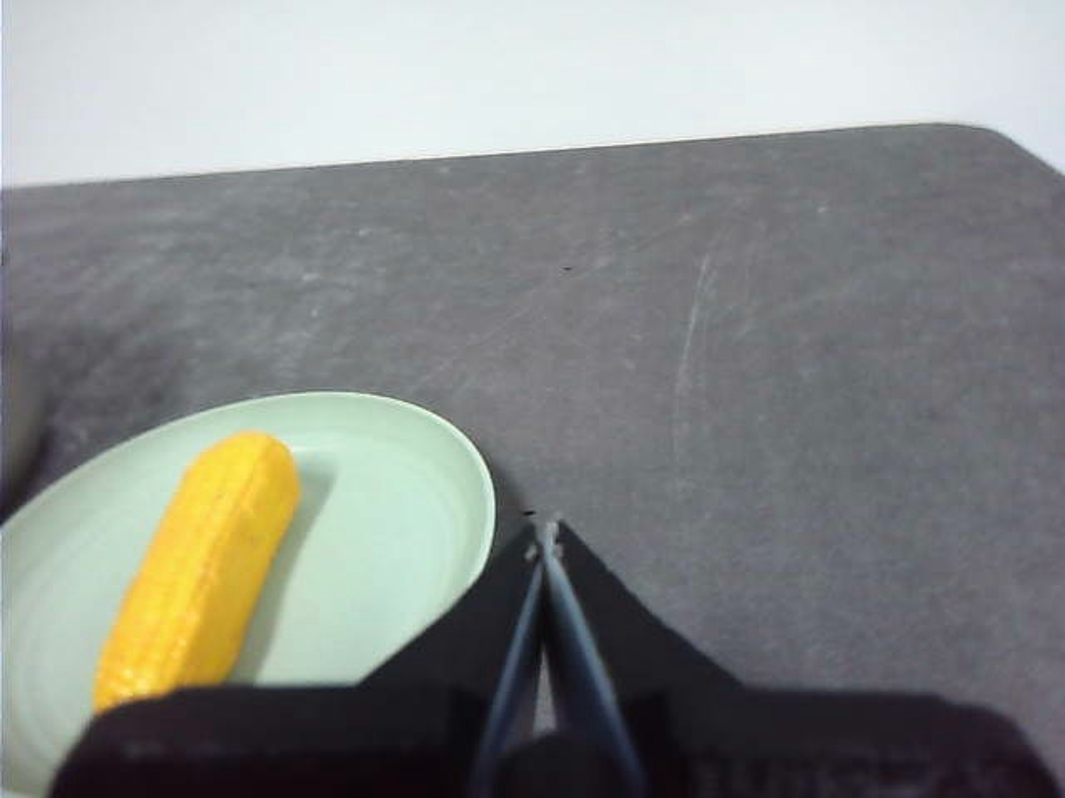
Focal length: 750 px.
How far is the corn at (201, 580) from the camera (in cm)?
24.8
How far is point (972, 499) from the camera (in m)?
0.295
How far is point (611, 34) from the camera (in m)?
0.680
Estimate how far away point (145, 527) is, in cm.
32.0
